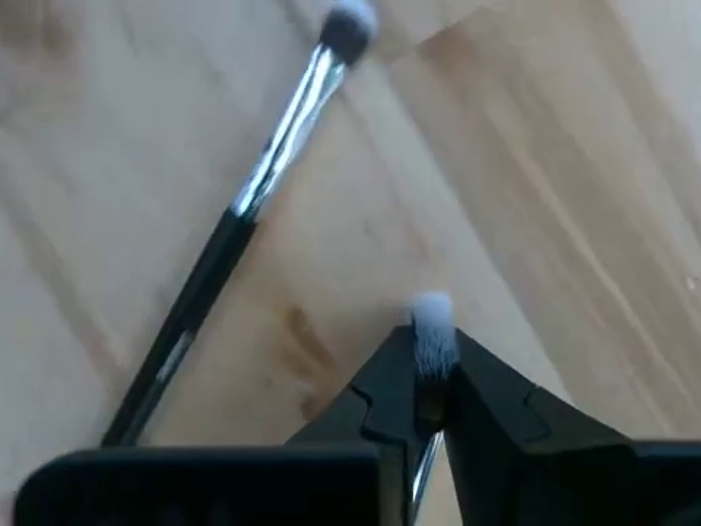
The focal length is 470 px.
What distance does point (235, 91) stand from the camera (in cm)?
10.5

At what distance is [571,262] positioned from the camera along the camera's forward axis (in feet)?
0.331

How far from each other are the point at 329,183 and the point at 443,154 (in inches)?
1.00

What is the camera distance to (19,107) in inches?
4.30

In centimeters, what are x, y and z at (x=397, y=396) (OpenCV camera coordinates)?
(0.7, 2.0, 7.1)

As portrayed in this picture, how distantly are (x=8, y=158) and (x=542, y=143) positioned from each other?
0.385 feet

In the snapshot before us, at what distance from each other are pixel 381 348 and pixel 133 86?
0.078 metres

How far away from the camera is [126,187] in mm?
108

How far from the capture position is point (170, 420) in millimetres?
110

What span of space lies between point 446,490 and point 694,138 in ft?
0.312

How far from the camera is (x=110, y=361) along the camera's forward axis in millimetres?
111

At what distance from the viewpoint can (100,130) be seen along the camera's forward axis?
4.25 inches

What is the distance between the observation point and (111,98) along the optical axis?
0.107 metres

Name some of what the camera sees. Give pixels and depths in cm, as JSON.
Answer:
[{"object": "white-tipped brush", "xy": [430, 329], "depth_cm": 9.9}]

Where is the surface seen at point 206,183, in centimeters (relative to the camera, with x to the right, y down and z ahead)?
(-3.1, -1.7, 10.7)
